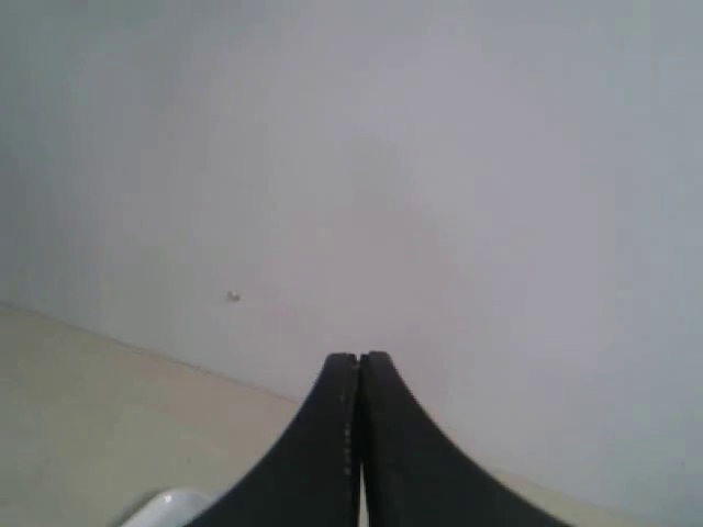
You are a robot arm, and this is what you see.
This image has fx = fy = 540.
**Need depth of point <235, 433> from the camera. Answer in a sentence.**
The camera is separated from point <235, 433> by 66.6 centimetres.

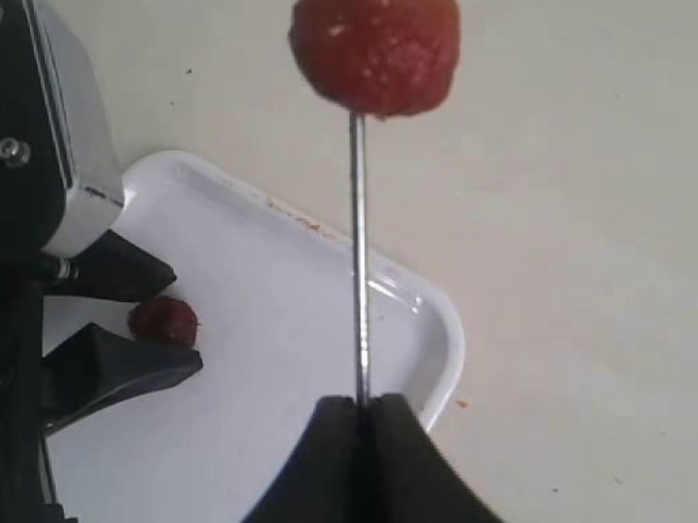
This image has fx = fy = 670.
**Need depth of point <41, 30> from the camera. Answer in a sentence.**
The camera is separated from point <41, 30> by 15.7 centimetres.

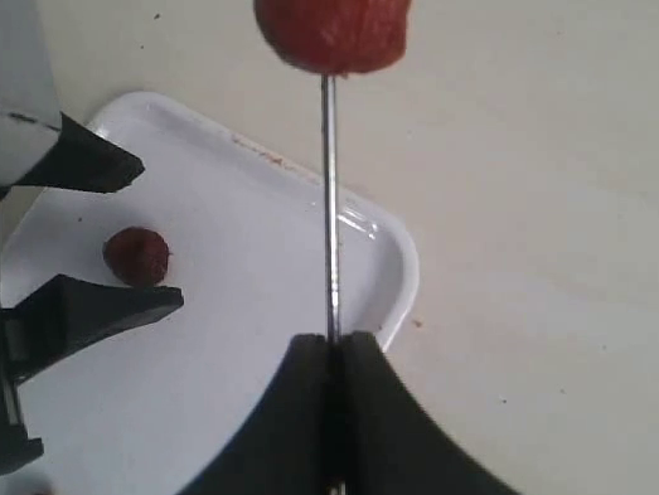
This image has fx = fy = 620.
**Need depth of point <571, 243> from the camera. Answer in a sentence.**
The camera is separated from point <571, 243> by 24.8 centimetres.

